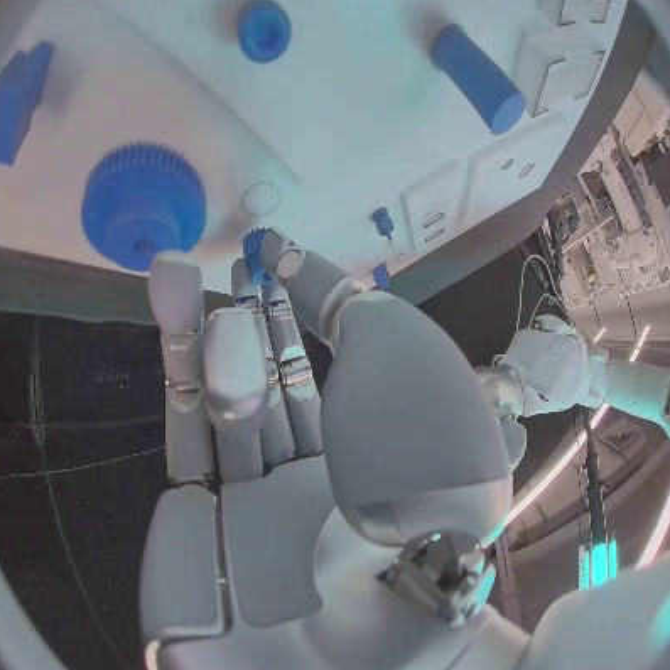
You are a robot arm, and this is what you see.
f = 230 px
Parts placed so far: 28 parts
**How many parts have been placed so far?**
28 parts

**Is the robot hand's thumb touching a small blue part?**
Yes, it is.

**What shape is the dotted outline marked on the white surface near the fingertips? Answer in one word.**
Circle

**I'd like the distance from the camera to the spot at [518, 137]. Answer in metres. A rough figure will do.**
0.13 meters.

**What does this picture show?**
A grey robotic hand is pinching a small blue part beside a white board that holds several other blue pieces.

**quick q: the spot at [412, 167] farther from cam than the blue gear at [144, 203]? True or false?**
True.

